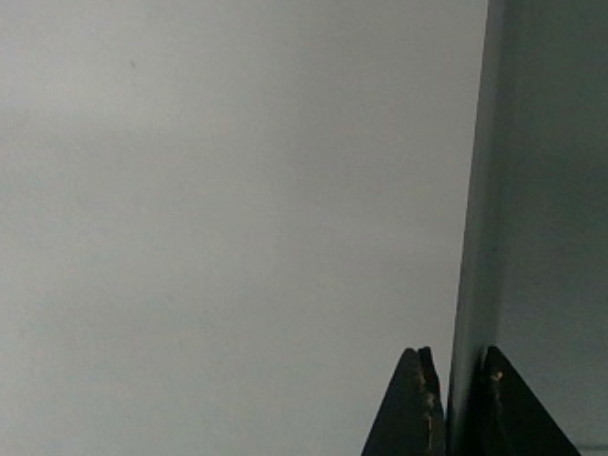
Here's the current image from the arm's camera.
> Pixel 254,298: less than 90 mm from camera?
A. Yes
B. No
B
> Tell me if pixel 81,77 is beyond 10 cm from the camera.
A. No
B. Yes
B
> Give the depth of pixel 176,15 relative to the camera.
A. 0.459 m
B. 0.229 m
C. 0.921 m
B
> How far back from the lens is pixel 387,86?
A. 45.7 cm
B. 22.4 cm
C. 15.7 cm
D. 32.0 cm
B
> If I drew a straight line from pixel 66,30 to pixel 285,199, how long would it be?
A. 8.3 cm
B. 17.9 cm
A
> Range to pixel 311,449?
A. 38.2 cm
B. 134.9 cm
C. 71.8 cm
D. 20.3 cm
D
